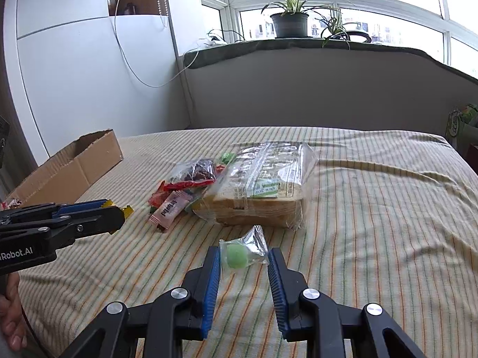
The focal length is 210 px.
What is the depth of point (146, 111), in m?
0.634
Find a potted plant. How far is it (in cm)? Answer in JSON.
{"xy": [289, 23], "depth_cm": 56.9}
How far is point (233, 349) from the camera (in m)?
0.107
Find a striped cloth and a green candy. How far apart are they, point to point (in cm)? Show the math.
Striped cloth: pixel (405, 231), depth ≈ 15.1 cm
Green candy: pixel (236, 252), depth ≈ 11.2 cm
Gap across the image ≈ 15.2 cm
Depth gap = 15.1 − 11.2 = 3.9 cm
Distance = √(gap across the image² + depth gap²) = √(15.2² + 3.9²) = 15.7 cm
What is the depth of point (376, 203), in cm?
18.6
